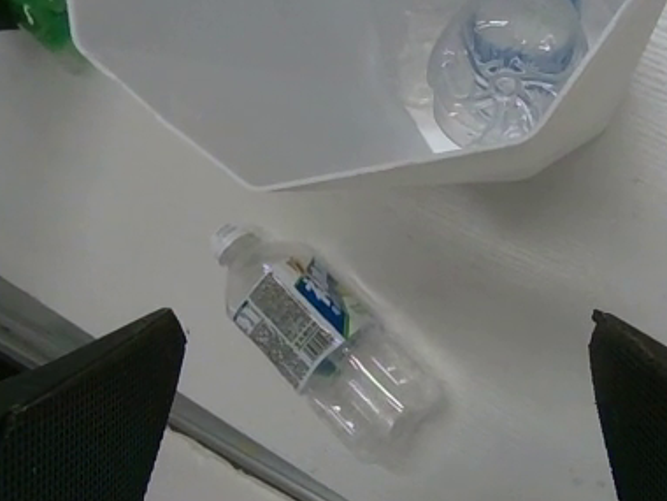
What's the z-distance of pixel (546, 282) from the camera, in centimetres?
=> 45.3 centimetres
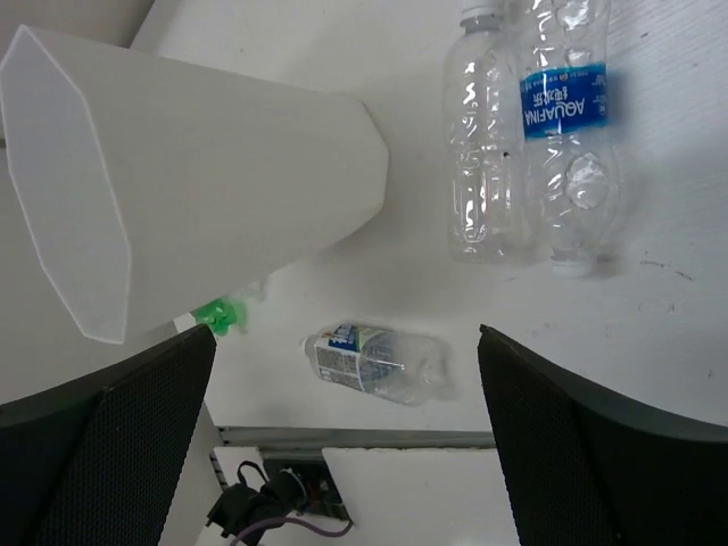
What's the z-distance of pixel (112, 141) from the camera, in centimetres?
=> 24.7 centimetres
